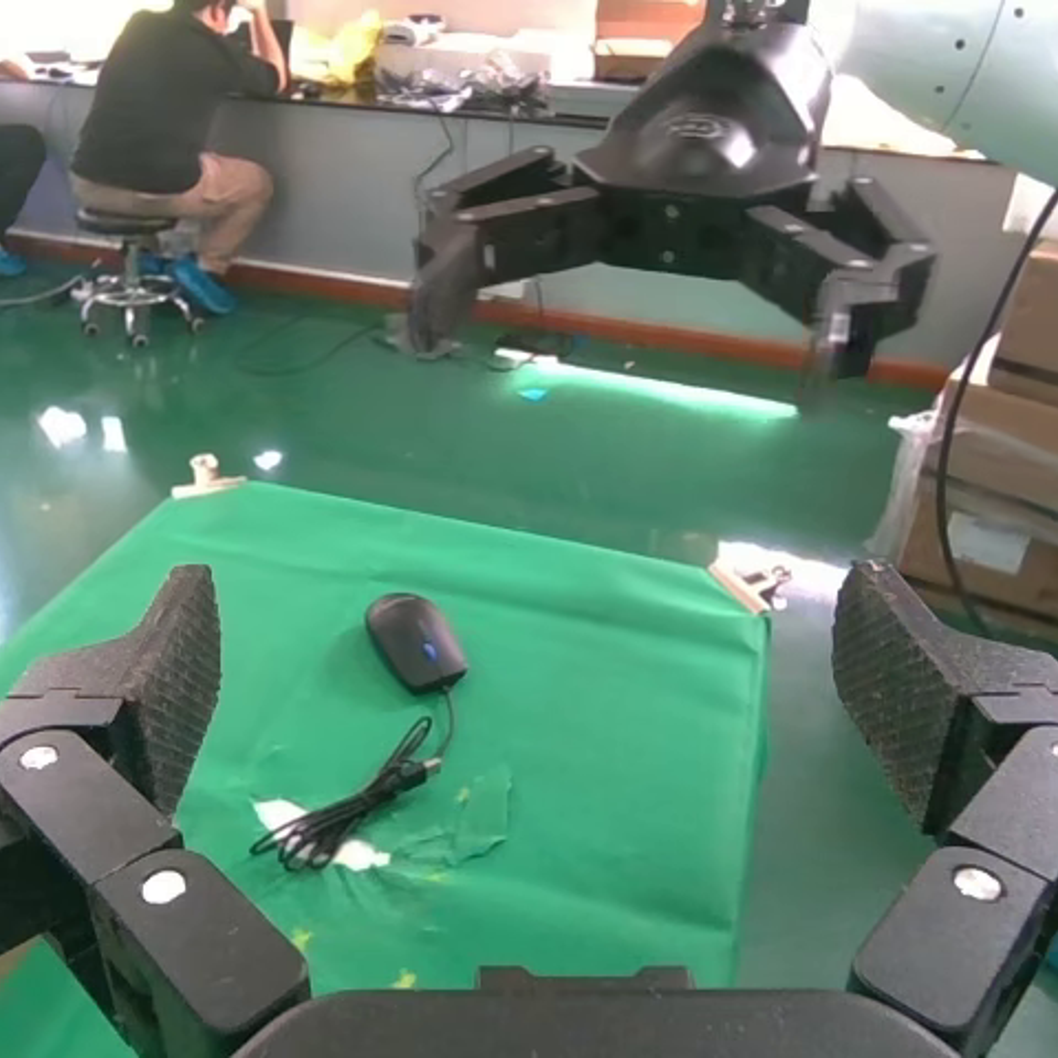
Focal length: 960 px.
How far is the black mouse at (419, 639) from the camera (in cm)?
76.8
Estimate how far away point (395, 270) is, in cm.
348.3
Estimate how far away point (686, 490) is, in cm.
248.0
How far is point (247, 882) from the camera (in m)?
0.589
